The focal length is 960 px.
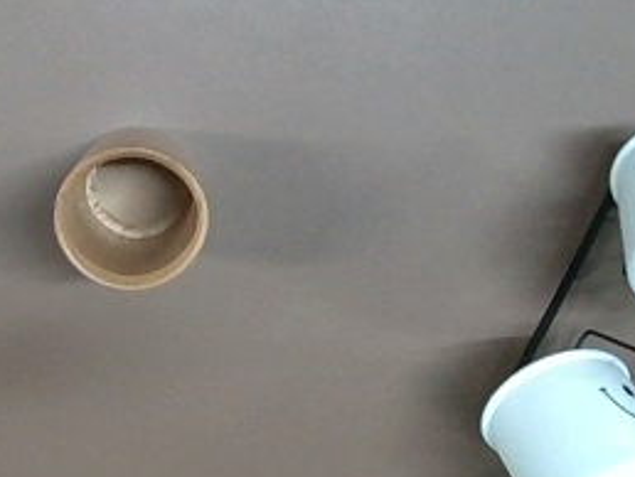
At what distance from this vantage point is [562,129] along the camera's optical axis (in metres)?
0.66

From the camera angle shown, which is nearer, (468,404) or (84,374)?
(84,374)

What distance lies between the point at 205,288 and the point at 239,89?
136mm

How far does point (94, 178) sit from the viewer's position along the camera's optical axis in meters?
0.60

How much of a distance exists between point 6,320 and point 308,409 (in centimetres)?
21.9

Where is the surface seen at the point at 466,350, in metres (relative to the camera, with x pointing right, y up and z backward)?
(0.100, -0.077, -0.685)

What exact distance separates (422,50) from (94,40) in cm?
21.2

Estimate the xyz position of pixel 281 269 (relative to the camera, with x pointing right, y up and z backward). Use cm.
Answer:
(-2.6, -2.1, -65.2)

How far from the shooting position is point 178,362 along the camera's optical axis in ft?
2.15

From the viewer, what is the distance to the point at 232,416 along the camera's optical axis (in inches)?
26.34

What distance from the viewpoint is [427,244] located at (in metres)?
0.67

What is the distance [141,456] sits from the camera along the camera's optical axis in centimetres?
66.5

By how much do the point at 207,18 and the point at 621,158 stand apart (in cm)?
26.4

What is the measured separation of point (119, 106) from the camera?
61.2cm

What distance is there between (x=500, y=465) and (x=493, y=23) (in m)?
0.31

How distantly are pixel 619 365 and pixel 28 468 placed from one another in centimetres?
39.3

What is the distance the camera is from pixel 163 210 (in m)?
0.61

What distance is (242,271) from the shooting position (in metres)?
0.65

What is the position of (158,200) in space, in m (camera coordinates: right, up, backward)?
(-0.104, 0.025, -0.613)
